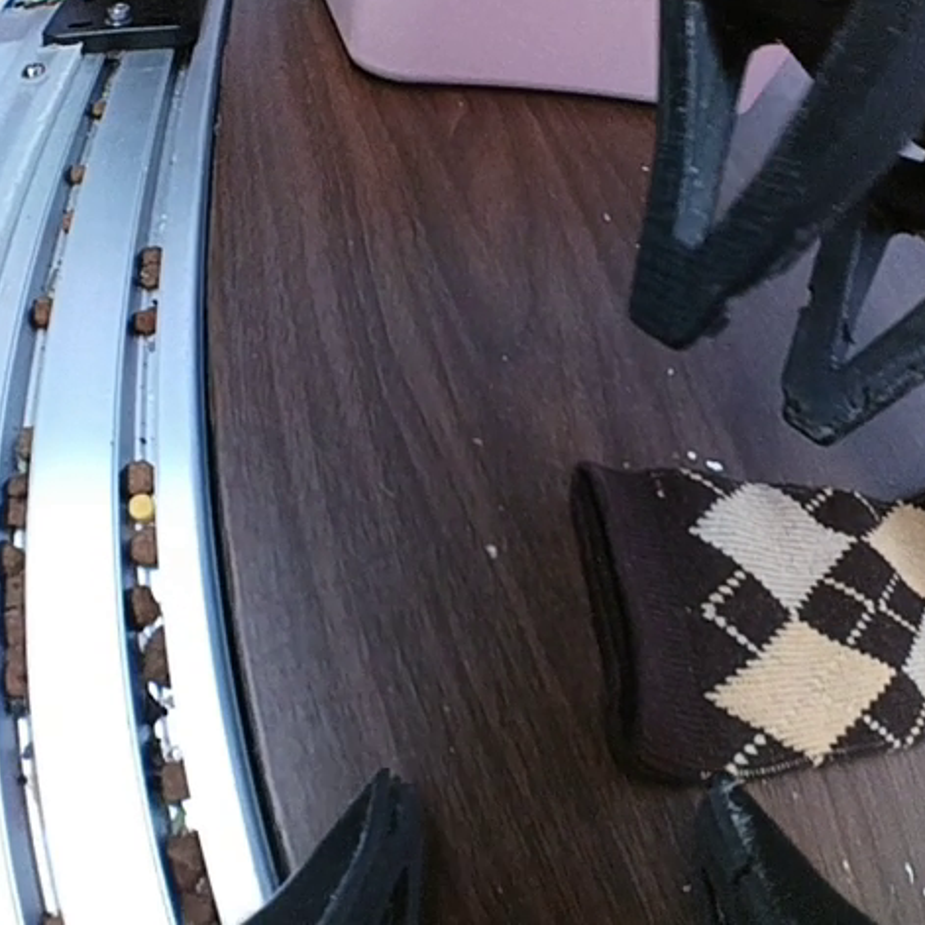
Dragging a cursor across the photo from the right edge to the left edge, which would it pass first, the metal rail located at (83, 474) or the argyle sock located at (849, 631)?
A. the argyle sock
B. the metal rail
=> A
Sweeping sideways from the photo's centre, which direction gets you to the argyle sock located at (849, 631) before you hit the edge, right or left?
A. right
B. left
=> A
If you cropped rows off the bottom of the photo one at a time, which of the metal rail located at (83, 474) or the argyle sock located at (849, 631) would disappear first?
A. the argyle sock
B. the metal rail
=> A
From the camera's view, which way would the metal rail located at (83, 474) have to be slid to move it away from the gripper, left or right?
A. right
B. left
=> B
